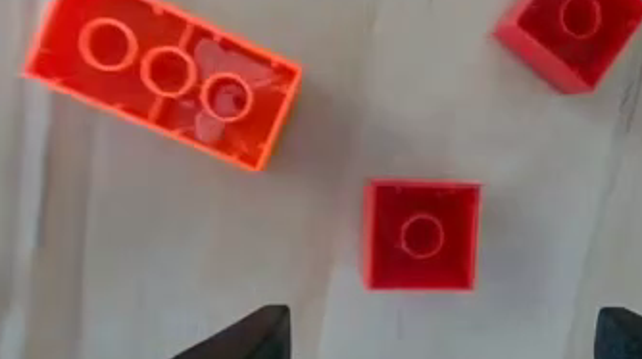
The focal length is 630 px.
Input: Ignore everything else; how wide is the red block at (421, 214)? I need it in cm.
Output: Around 3 centimetres.
Input: How far does the red block at (421, 214) lie from the point of view of this shot? I need it in cm.
Output: Around 18 centimetres.
